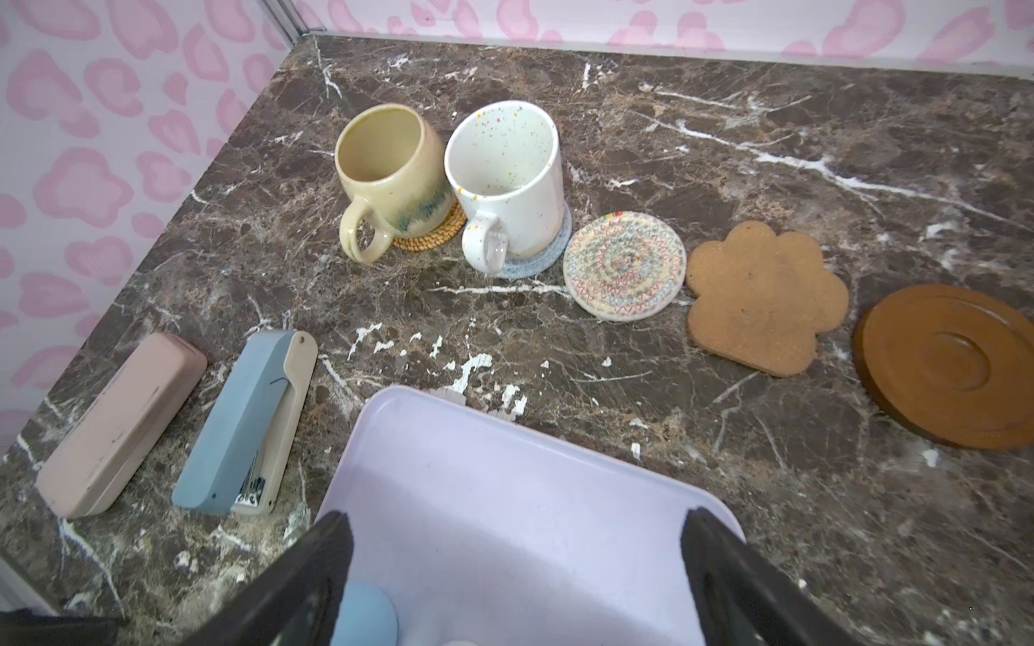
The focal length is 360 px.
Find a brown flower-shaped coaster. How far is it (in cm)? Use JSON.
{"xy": [770, 297], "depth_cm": 29.3}
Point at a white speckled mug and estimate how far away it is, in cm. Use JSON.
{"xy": [504, 173], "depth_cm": 34.5}
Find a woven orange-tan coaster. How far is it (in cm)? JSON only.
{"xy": [439, 236], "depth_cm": 38.3}
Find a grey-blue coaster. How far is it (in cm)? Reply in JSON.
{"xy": [522, 267], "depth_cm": 34.6}
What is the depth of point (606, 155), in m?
0.383
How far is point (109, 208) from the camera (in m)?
0.481
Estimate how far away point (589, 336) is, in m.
0.318
